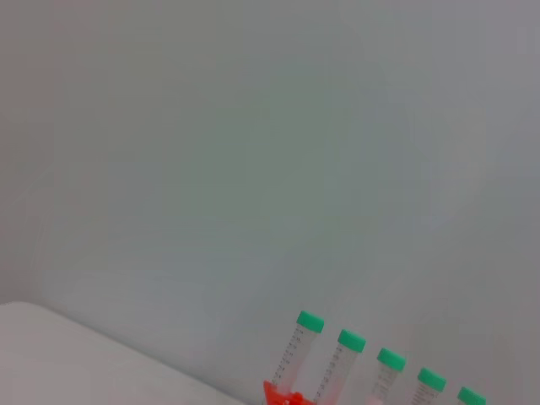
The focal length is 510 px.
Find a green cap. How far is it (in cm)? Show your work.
Position in the image: (389, 358)
Endpoints: (379, 353), (404, 366)
Span in the image = √((404 - 379)² + (366 - 353)²) = 28 px
Actual span ≈ 1.8 cm
Depth = focal length · actual span / span in the image = 510 · 1.8 / 28 = 32.8 cm
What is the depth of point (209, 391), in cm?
48.0
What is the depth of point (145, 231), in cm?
49.0
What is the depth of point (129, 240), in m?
0.490
